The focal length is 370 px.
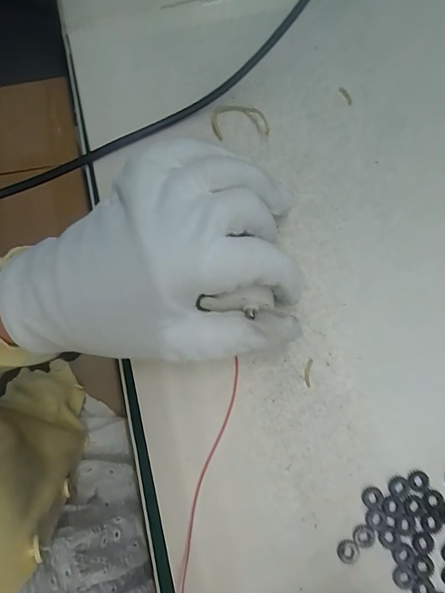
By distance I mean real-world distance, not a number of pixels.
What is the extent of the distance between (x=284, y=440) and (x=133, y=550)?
0.17 metres

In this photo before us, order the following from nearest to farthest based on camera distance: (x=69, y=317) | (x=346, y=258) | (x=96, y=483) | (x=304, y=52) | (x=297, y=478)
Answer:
1. (x=69, y=317)
2. (x=297, y=478)
3. (x=346, y=258)
4. (x=304, y=52)
5. (x=96, y=483)

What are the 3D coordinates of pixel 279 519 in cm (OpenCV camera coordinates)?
(2.9, 11.5, 18.9)

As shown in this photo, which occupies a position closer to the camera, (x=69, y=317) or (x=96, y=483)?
(x=69, y=317)

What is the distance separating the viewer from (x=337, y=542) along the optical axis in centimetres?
18.7

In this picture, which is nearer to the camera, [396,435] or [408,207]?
[396,435]

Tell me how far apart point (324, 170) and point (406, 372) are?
12.6 centimetres

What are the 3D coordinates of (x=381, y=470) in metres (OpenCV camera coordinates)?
(0.083, 0.091, 0.193)

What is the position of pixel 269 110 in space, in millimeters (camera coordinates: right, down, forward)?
(30, -117, 232)

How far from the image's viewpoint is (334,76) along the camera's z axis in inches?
9.19

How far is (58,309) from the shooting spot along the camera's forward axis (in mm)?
171

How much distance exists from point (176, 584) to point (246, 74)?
279 mm

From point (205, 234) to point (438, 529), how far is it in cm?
18.9

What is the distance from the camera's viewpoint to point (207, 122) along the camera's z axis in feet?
0.75

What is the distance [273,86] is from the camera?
23.3 cm

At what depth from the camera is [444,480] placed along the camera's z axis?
19.1cm

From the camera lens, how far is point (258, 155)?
0.23 meters

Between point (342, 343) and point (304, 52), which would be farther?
point (304, 52)

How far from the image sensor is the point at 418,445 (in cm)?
19.4

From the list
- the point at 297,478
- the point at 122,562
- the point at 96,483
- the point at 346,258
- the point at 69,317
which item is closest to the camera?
the point at 69,317

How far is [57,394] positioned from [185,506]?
219mm

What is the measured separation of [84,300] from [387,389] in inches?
6.42

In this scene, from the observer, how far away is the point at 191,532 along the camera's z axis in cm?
18.6
